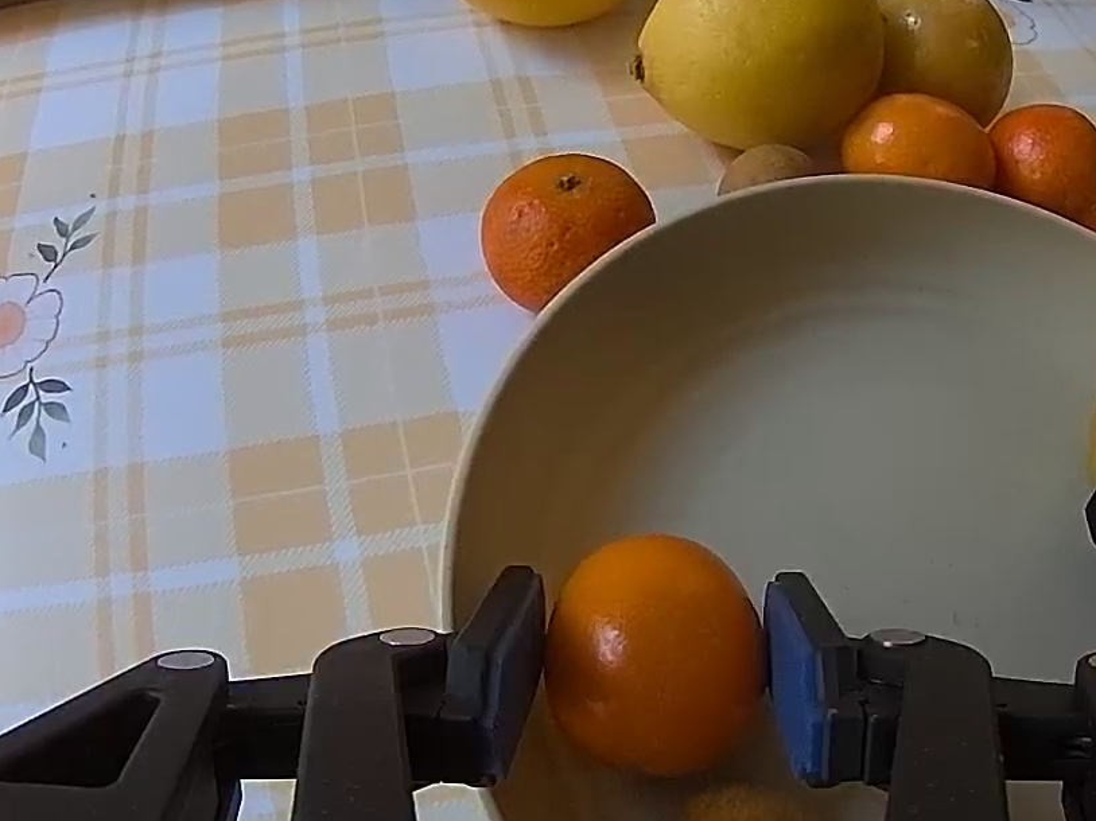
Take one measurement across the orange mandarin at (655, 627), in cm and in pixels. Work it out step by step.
Actual size ≈ 3.6 cm
Opposite edges: (655, 533), (655, 778)
Apparent size = 778 - 533 = 245 px
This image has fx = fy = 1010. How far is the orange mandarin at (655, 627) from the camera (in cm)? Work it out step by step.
Depth = focal length · actual size / apparent size = 1010 · 3.6 / 245 = 14.8 cm
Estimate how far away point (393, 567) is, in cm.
18.6
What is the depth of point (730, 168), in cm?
24.0
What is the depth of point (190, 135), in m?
0.246
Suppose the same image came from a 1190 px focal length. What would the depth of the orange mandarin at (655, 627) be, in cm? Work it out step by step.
Depth = focal length · actual size / apparent size = 1190 · 3.6 / 245 = 17.5 cm
